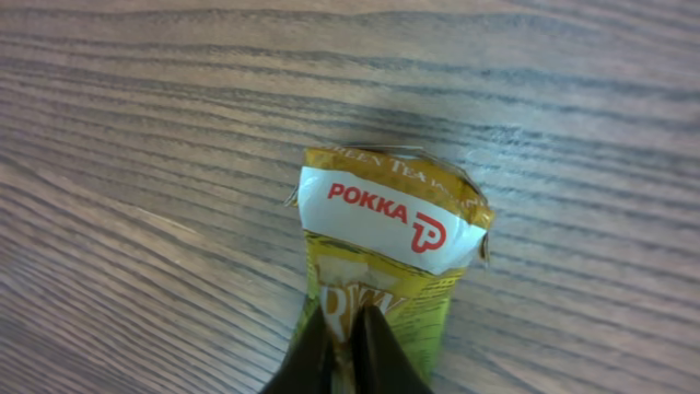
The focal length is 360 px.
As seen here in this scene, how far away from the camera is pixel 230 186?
0.475 ft

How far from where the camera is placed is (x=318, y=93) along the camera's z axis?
138mm

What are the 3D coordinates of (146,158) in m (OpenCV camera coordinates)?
(-0.086, -0.016, 0.151)

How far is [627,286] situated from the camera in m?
0.121

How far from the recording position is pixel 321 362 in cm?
6.5

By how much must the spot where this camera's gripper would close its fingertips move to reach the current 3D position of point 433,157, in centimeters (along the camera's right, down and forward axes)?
(3.2, -4.9, 3.5)

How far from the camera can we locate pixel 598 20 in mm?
120

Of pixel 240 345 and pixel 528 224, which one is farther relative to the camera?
pixel 240 345

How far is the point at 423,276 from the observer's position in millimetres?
91

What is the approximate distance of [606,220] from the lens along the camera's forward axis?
12.1 centimetres

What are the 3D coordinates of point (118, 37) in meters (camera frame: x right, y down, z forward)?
(-0.099, -0.068, 0.152)

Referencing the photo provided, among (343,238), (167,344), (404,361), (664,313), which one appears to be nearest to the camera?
(404,361)

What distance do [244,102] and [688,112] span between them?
0.514 feet

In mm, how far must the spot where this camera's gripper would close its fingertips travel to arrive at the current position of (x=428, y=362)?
53

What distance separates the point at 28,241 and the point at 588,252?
235mm

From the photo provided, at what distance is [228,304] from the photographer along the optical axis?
146 millimetres

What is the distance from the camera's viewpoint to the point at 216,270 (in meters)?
0.147

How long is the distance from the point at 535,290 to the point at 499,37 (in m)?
0.091

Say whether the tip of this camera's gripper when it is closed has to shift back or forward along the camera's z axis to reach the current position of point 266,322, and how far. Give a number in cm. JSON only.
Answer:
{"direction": "forward", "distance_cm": 4.9}

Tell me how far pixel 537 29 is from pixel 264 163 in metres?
0.112

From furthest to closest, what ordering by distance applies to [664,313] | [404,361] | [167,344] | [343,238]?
[167,344], [664,313], [343,238], [404,361]

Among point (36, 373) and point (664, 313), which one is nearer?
point (664, 313)

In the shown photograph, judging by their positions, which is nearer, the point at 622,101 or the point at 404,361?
the point at 404,361

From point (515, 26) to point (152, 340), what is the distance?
19.2 cm

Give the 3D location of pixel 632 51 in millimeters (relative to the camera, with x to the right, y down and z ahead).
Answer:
(97, -48, 119)

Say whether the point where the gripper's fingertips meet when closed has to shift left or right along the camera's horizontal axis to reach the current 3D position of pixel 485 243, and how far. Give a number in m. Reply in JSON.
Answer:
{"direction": "right", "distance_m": 0.050}

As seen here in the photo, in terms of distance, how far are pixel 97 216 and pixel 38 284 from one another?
0.150 feet
